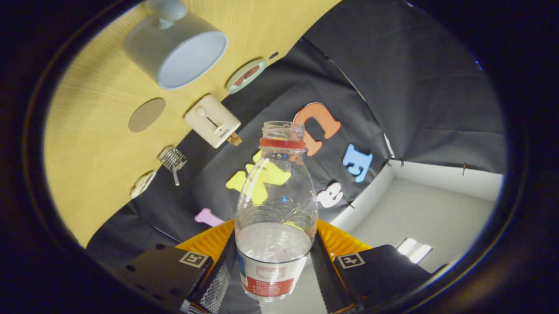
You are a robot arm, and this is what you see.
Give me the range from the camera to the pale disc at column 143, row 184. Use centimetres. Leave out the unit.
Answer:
42
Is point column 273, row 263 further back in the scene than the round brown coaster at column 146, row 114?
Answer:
no
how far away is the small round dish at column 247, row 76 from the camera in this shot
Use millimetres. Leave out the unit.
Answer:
482
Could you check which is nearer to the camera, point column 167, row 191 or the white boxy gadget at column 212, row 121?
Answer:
white boxy gadget at column 212, row 121
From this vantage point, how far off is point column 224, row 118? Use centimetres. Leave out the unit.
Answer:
42
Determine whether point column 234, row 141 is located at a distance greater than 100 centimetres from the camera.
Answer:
no
